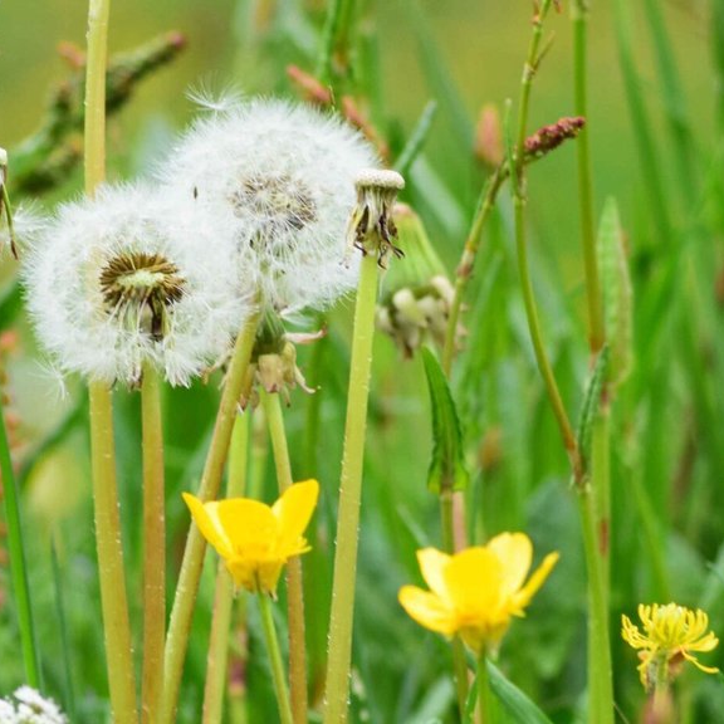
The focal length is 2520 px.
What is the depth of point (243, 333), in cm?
44.3
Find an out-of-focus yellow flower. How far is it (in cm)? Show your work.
Pixel: (477, 590)
Edges: (410, 616), (558, 556)
Apparent size = √((558 - 410)² + (616 - 556)²) = 160 px
Physical size ≈ 2.7 cm
Depth = focal length × physical size / apparent size = 2520 × 2.7 / 160 = 42.5 cm
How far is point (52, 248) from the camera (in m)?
0.46
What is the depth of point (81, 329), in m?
0.45
